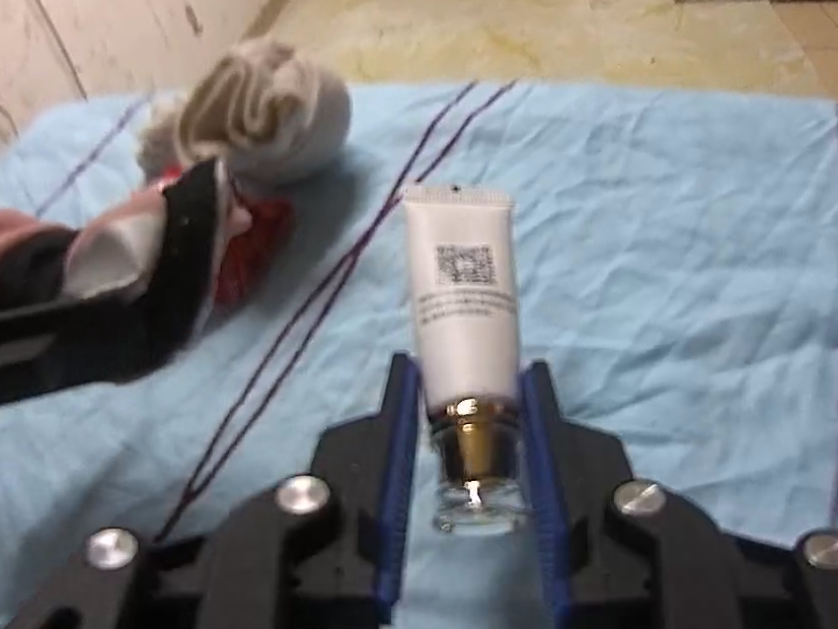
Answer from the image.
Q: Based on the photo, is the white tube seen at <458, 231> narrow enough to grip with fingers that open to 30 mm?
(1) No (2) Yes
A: 2
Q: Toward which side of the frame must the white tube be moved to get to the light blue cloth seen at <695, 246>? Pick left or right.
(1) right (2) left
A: 1
